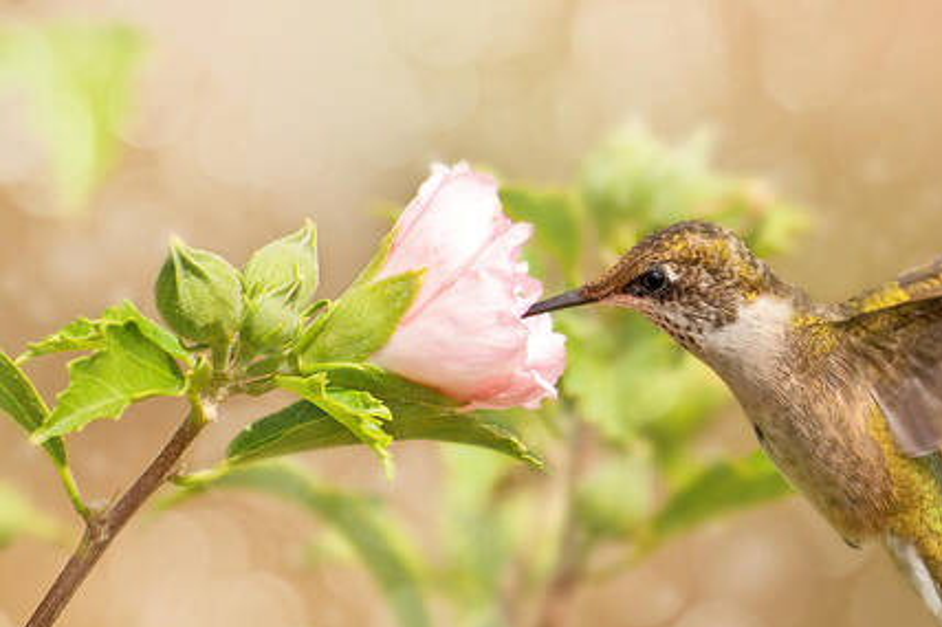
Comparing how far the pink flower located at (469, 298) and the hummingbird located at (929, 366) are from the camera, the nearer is the pink flower.
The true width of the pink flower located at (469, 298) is 26 mm.
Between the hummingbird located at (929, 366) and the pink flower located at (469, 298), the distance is 89 mm.
